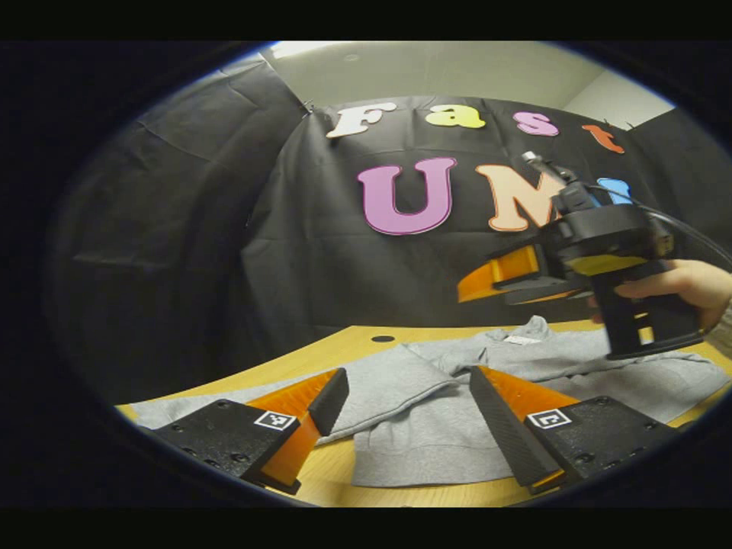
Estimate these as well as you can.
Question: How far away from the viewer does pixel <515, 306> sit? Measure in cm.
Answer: Approx. 59.4 centimetres.

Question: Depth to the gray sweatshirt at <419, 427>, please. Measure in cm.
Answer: Approx. 18.1 centimetres.

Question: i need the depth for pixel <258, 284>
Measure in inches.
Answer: Approx. 31.2 inches.

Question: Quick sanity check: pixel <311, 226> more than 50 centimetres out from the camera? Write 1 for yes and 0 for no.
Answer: 1

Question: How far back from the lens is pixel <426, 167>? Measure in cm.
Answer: Approx. 70.1 centimetres.

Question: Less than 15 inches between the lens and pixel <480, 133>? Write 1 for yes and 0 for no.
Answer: 0

